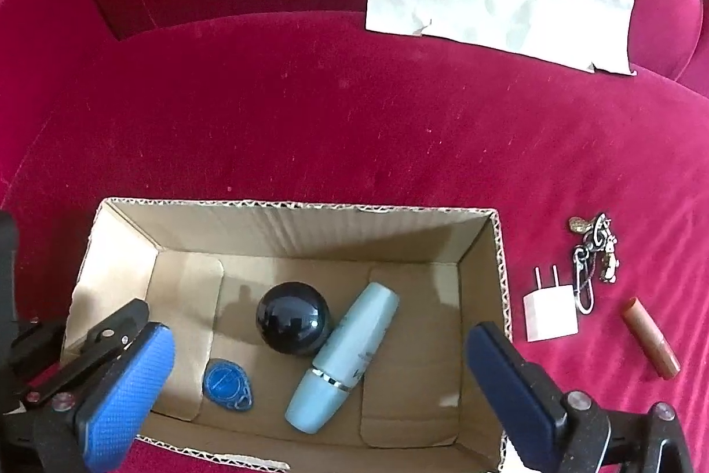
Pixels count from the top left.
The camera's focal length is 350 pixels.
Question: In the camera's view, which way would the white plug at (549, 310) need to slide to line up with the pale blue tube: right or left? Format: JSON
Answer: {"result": "left"}

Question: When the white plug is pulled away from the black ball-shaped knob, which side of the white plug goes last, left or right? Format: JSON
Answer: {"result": "left"}

